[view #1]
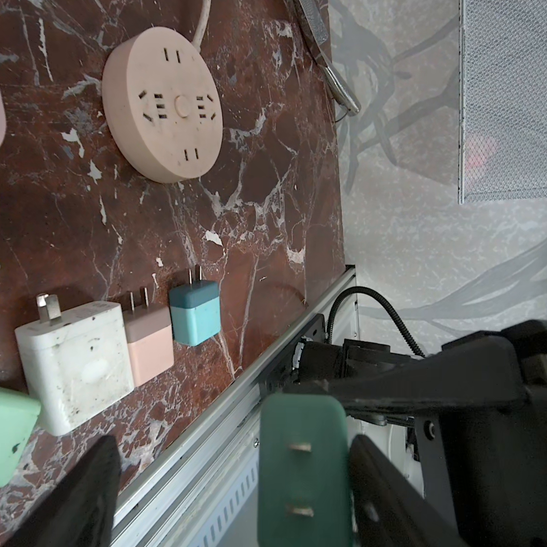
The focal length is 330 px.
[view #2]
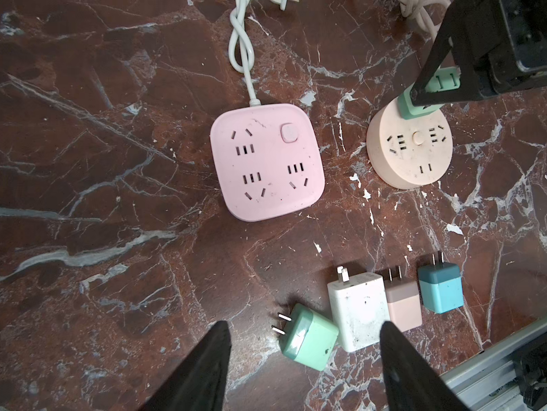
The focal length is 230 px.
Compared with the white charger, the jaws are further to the left in the image.
